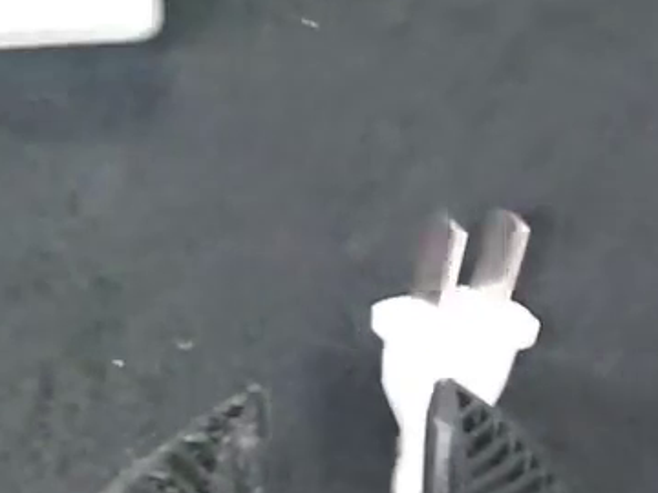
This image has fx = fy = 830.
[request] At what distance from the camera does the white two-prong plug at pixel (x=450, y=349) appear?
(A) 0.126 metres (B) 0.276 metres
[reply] A
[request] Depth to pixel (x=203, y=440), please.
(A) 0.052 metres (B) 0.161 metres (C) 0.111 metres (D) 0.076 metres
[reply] C
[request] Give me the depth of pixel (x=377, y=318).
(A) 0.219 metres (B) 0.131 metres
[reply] B
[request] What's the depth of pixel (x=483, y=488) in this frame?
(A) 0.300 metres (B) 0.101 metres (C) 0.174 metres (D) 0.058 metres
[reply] B
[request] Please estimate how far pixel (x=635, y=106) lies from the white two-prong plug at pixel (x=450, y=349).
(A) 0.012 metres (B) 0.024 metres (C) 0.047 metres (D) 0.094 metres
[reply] C
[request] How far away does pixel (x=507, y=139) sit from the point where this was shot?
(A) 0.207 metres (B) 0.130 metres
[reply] B
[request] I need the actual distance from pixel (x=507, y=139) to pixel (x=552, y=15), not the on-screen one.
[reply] 0.019 metres
